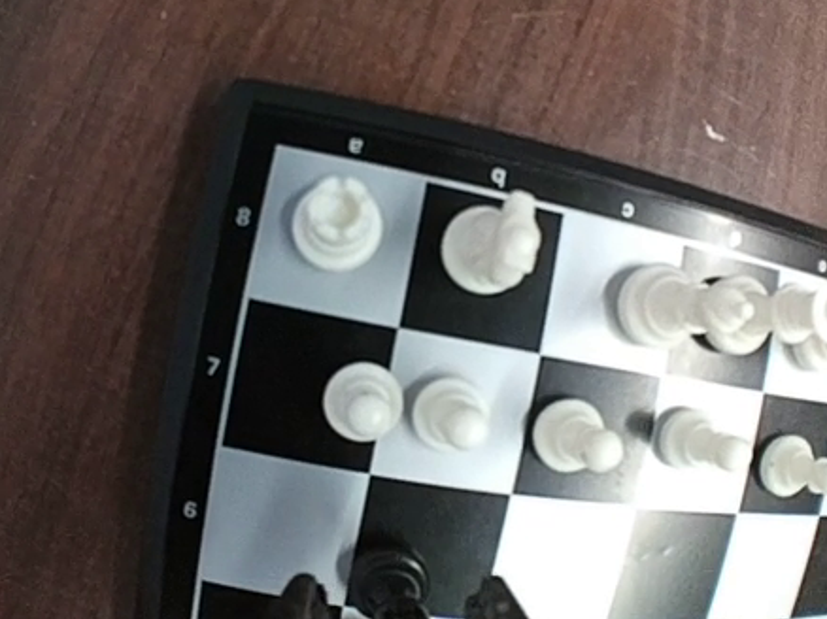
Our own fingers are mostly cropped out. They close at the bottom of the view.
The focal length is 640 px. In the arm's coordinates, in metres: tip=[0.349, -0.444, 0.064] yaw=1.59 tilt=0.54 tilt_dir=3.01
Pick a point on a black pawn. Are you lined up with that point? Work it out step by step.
Black pawn: at (388, 582)
Where the gripper would land: (383, 544)
Offset right in the image ≈ 0.000 m
Offset up in the image ≈ -0.006 m
Image right, in the arm's axes = (cos(yaw), sin(yaw)) = (cos(1.59), sin(1.59)) = (-0.019, 1.000)
Image up, in the arm's axes = (-sin(yaw), cos(yaw)) = (-1.000, -0.019)
Move = offset right · image right + offset up · image up = 0.000 · (-0.019, 1.000) + (-0.006) · (-1.000, -0.019) = (0.006, 0.000) m
New position = tip + move = (0.349, -0.444) + (0.006, 0.000) = (0.355, -0.444) m
Length of the move = √(0.006² + 0.000²) = 0.006 m
Lined up (within 0.02 m)? 0.006 < 0.02, so yes
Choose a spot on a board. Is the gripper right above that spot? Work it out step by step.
Board: at (699, 582)
Where the gripper would land: (383, 544)
Offset right in the image ≈ 0.080 m
Offset up in the image ≈ -0.020 m
Image right, in the arm's axes = (cos(yaw), sin(yaw)) = (cos(1.59), sin(1.59)) = (-0.019, 1.000)
Image up, in the arm's axes = (-sin(yaw), cos(yaw)) = (-1.000, -0.019)
Move = offset right · image right + offset up · image up = 0.080 · (-0.019, 1.000) + (-0.020) · (-1.000, -0.019) = (0.018, 0.080) m
New position = tip + move = (0.349, -0.444) + (0.018, 0.080) = (0.367, -0.364) m
Length of the move = √(0.018² + 0.080²) = 0.082 m
Lined up (within 0.02 m)? 0.082 ≥ 0.02, so no
